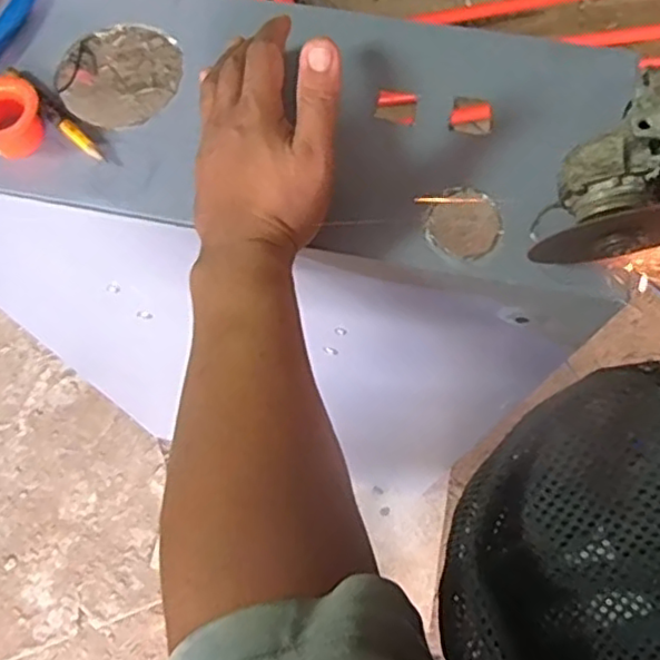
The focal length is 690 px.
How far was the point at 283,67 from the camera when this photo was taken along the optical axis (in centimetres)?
41.1

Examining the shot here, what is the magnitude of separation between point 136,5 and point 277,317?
0.313 m

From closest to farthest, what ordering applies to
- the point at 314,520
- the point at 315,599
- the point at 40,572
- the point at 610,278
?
the point at 315,599
the point at 314,520
the point at 610,278
the point at 40,572

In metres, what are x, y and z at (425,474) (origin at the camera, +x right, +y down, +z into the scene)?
(0.191, 0.290, 1.393)

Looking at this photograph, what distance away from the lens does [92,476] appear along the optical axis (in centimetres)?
139.0

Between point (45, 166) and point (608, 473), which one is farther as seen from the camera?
point (45, 166)

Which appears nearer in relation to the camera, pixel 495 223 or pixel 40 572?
pixel 495 223

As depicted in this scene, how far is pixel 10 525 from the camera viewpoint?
135.6cm

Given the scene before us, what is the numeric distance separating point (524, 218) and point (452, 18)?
1497 millimetres

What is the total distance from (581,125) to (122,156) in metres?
0.326

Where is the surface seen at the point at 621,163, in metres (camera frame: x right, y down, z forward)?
(0.159, -0.092, 0.378)

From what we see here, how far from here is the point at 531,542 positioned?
27.3cm

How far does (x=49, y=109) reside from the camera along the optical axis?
47.8cm

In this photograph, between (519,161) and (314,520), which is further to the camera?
(519,161)

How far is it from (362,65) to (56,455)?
1.150m

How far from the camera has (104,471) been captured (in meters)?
1.399

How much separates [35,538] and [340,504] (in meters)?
1.228

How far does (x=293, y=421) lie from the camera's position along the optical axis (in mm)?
327

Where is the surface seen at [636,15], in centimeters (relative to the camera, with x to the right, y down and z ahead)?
(82.0, -84.6, 184.2)

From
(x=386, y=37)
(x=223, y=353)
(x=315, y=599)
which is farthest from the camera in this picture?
(x=386, y=37)

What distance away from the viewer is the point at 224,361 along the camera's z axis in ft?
1.107

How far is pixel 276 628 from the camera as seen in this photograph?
24.4 centimetres

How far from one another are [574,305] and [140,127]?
0.326 m
